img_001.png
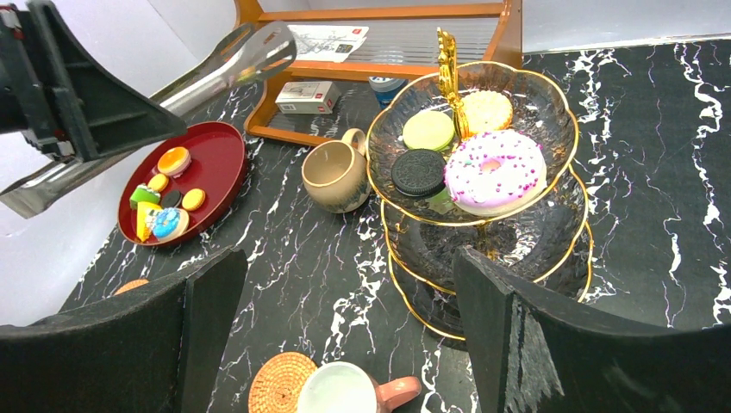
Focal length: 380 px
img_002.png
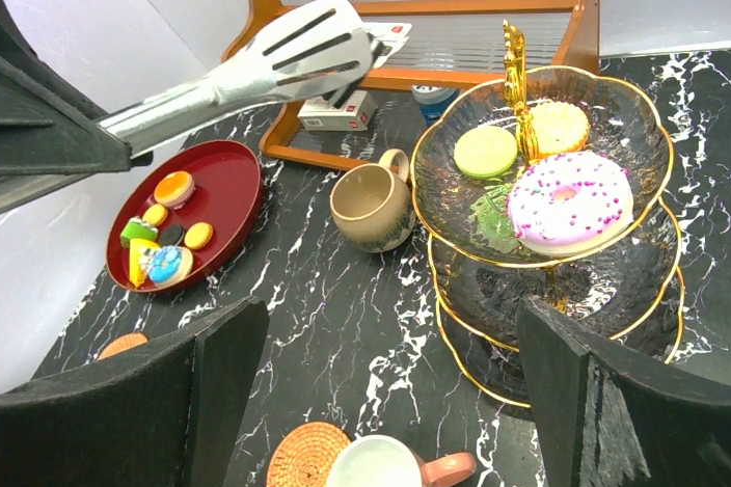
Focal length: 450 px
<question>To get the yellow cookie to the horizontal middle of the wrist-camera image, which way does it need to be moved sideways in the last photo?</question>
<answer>right</answer>
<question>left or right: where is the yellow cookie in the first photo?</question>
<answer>left</answer>
